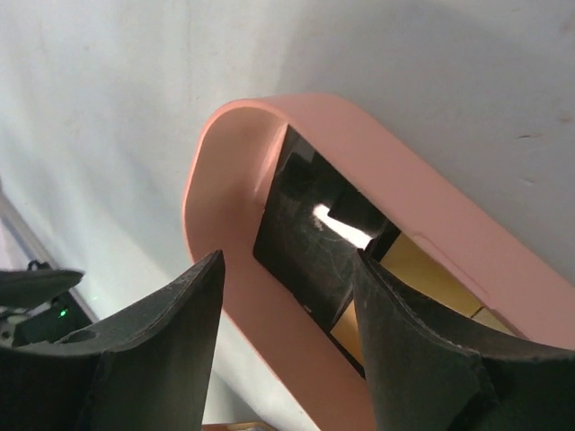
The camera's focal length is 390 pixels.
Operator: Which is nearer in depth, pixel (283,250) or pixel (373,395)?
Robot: Comparing pixel (283,250) with pixel (373,395), the nearer to the camera is pixel (373,395).
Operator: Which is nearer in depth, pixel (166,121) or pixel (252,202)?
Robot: Comparing pixel (166,121) with pixel (252,202), the nearer to the camera is pixel (252,202).
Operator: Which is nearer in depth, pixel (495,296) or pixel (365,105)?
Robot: Comparing pixel (495,296) with pixel (365,105), the nearer to the camera is pixel (495,296).
